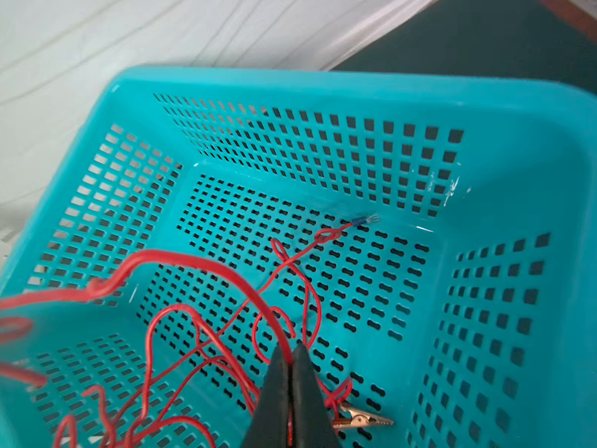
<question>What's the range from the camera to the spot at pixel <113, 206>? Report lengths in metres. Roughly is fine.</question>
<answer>~0.26 m</answer>
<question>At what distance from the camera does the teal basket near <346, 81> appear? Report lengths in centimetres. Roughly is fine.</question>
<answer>~14 cm</answer>
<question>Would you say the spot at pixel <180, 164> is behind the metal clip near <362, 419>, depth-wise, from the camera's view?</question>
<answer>Yes</answer>
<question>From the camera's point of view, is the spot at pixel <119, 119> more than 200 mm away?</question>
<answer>Yes</answer>
